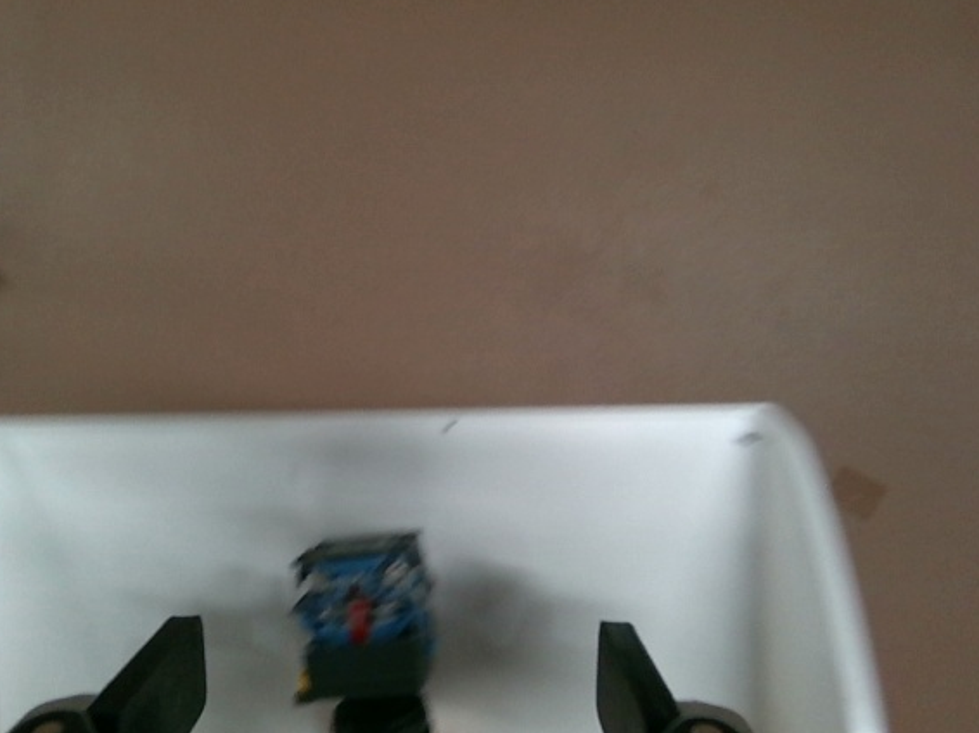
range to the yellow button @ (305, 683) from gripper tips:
3 inches
